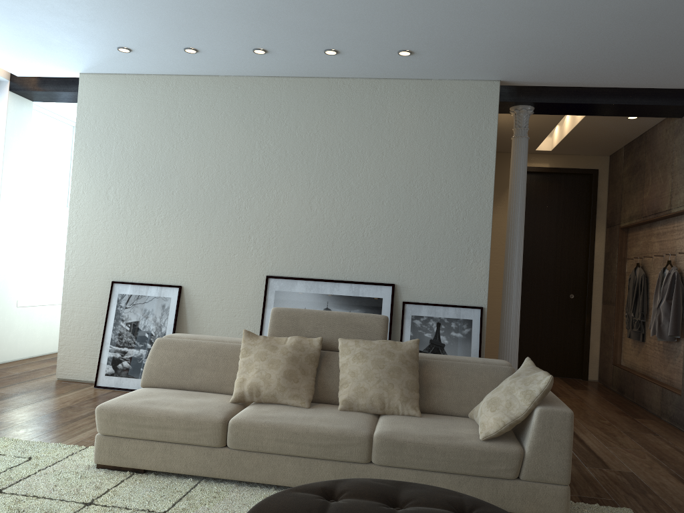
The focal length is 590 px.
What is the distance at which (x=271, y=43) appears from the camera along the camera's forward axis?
4738mm

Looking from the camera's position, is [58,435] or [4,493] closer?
[4,493]

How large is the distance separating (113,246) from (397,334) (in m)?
2.83

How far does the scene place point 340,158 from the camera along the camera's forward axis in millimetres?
5419

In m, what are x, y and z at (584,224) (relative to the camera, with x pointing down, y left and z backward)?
(-0.44, -3.27, -7.99)

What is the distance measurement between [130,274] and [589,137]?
5.38m

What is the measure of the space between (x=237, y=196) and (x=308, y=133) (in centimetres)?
89

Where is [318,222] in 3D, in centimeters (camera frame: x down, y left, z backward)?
(-32, 21, -542)

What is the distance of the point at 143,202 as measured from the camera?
5667mm

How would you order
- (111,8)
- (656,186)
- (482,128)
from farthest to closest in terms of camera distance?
(656,186), (482,128), (111,8)

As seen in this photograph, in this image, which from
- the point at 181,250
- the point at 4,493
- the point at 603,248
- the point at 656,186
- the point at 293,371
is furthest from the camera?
the point at 603,248

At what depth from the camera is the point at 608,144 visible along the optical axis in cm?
729

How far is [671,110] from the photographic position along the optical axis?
17.9ft

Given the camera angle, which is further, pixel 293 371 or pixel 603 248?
pixel 603 248

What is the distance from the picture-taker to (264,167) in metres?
5.52

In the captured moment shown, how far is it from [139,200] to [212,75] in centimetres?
137

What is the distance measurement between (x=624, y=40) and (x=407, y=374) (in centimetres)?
287

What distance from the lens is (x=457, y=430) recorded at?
3.21 m

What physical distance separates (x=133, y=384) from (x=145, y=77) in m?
2.92

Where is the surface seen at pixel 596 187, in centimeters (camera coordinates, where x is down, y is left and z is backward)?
(-92, -339, -789)

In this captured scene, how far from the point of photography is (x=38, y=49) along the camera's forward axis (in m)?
5.21

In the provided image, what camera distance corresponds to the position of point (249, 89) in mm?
5565

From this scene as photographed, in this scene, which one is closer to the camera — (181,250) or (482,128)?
(482,128)
